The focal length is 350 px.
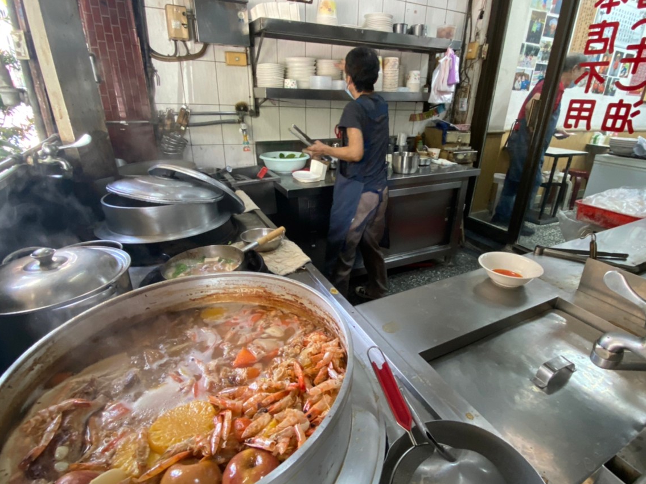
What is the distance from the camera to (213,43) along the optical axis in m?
2.97

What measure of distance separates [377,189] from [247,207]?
1.15m

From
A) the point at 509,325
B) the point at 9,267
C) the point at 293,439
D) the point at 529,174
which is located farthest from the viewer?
the point at 529,174

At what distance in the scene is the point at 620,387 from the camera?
1150 mm

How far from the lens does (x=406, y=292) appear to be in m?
1.50

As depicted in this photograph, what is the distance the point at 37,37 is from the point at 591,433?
8.62ft

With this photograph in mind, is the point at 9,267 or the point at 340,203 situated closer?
the point at 9,267

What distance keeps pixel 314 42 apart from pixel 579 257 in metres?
2.93

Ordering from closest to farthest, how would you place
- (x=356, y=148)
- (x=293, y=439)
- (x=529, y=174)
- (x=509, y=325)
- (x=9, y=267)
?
(x=293, y=439) → (x=9, y=267) → (x=509, y=325) → (x=356, y=148) → (x=529, y=174)

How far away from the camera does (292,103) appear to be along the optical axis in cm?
349

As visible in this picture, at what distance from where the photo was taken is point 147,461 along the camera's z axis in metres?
0.72

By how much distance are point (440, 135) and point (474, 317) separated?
319 centimetres

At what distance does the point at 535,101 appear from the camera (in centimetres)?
371

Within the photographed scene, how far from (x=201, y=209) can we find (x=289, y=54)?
236 cm

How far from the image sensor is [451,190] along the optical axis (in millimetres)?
3712

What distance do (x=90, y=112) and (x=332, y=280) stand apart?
210 centimetres

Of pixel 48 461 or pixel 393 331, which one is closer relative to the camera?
pixel 48 461

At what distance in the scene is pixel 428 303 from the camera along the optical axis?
1415 millimetres

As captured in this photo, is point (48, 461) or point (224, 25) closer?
point (48, 461)

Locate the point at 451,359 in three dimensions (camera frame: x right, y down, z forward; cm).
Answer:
(48, 43, 126)

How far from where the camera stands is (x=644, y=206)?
280 centimetres

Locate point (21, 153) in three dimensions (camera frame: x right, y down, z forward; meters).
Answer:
(-1.31, -0.39, 1.61)

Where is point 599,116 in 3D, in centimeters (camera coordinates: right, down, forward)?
(422, -191, 509)
